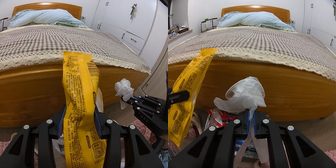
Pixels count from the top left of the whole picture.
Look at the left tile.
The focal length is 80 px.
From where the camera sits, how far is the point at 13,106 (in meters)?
0.17

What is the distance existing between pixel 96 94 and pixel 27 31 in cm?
53.9

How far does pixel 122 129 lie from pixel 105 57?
0.23 metres

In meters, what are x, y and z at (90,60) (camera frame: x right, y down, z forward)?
(0.013, -0.045, 0.147)

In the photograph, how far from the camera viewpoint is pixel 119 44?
0.71 metres

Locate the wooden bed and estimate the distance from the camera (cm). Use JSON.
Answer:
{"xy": [19, 93], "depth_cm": 15.6}

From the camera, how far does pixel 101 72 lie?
243mm

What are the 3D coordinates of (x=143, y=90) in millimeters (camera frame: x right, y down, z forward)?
(947, 86, 999)

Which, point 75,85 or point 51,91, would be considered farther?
point 51,91

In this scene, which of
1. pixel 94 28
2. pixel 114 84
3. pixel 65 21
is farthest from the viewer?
pixel 94 28

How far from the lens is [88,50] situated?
22.8 cm

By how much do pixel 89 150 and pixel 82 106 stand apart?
6.3 centimetres

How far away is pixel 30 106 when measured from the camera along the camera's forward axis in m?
0.21

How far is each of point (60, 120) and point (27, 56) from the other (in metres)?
0.16

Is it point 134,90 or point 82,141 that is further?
point 134,90

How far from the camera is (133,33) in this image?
0.95 m

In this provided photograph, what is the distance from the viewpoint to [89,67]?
134mm

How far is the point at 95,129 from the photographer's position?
0.327 feet
